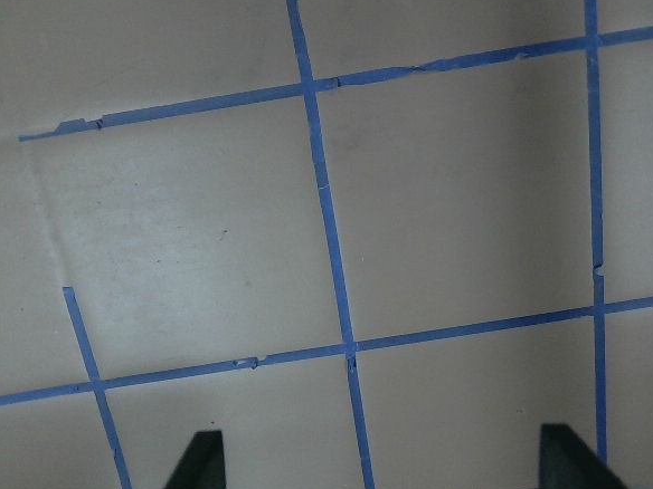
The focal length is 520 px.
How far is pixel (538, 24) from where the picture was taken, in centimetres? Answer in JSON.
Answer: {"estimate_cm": 42}
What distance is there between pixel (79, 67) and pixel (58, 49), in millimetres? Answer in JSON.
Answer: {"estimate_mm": 21}
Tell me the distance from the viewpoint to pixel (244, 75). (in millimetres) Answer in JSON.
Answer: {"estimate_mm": 434}
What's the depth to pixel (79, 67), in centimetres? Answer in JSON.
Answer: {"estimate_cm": 43}
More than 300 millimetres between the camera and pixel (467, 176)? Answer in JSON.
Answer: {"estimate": true}
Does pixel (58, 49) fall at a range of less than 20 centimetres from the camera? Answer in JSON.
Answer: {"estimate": false}
